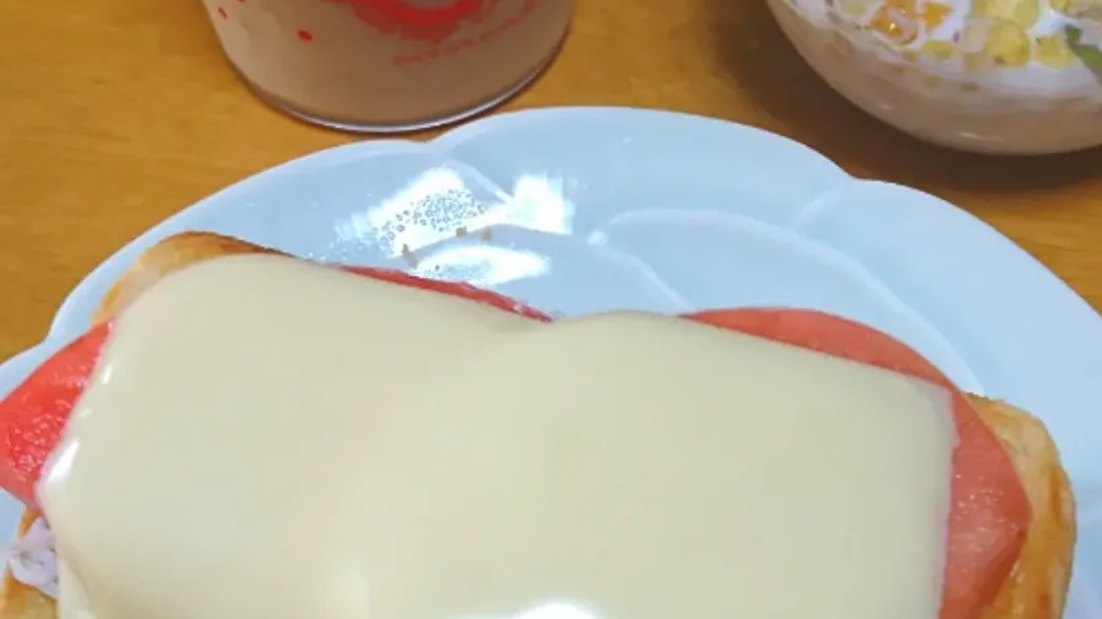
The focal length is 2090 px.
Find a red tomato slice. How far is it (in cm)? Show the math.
Pixel: (975, 463)
Edges: (808, 309), (1006, 579)
Span in pixels = √((1006 - 808)² + (579 - 309)²) = 335 px
Physical span ≈ 4.2 cm
Depth = focal length · physical span / span in pixels = 2090 · 4.2 / 335 = 26.2 cm
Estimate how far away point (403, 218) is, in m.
0.312
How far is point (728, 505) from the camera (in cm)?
24.8
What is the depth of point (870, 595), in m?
0.245
